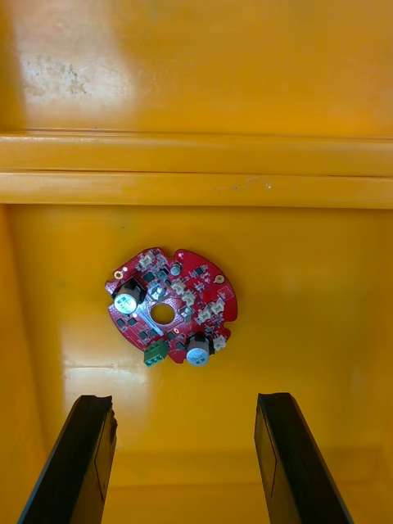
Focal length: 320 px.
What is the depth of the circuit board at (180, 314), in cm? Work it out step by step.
Real span ~ 9.0 cm
Opposite edges: (133, 257), (213, 353)
Apparent span = sqrt((213 - 133)**2 + (353 - 257)**2) = 125 px
Depth = focal length * real span / apparent span = 320 * 9.0 / 125 = 23.0 cm
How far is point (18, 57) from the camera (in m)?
0.19
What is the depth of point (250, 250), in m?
0.23
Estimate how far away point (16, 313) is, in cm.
23.0
